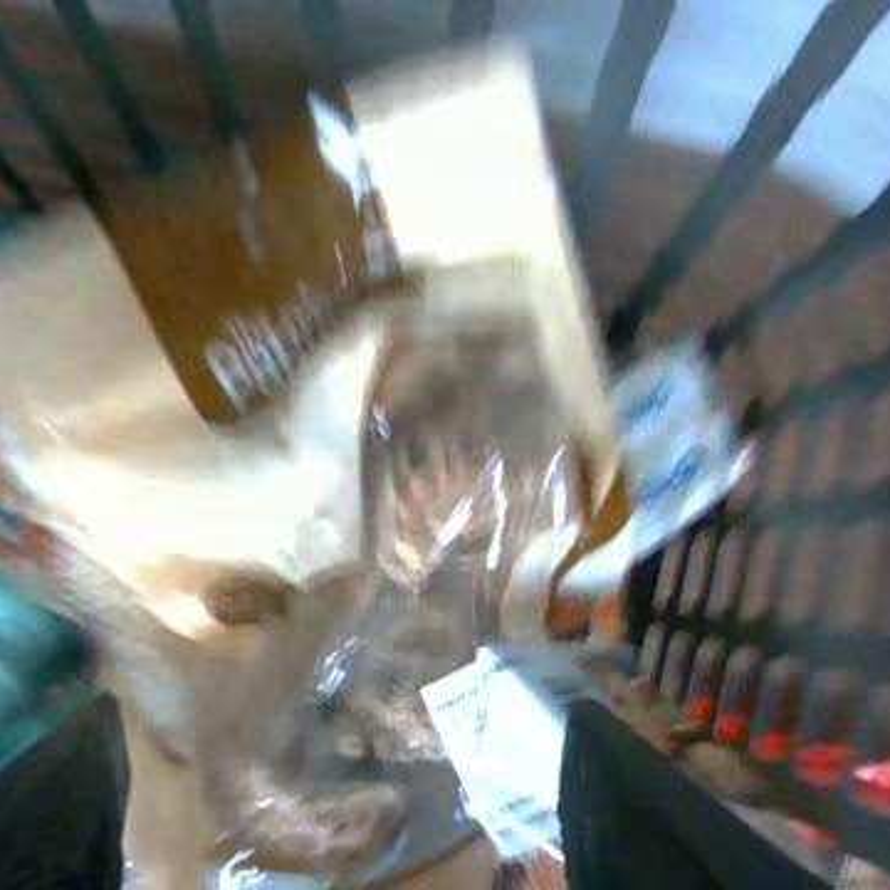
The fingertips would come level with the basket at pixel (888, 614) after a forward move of 7.1 cm.
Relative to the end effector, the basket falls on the right.
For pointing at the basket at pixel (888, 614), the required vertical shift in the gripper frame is down.
